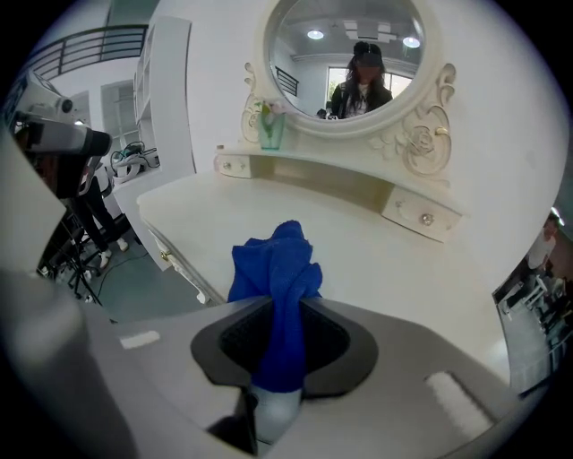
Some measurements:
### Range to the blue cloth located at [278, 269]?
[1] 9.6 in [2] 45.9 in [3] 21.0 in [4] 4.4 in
4

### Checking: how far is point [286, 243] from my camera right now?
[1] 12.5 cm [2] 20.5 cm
1

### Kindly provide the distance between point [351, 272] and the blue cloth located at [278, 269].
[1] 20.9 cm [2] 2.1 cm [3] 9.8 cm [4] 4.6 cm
3

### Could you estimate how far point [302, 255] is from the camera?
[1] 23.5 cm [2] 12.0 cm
2

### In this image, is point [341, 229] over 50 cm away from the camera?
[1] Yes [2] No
2

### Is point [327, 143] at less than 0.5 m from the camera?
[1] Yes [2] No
1

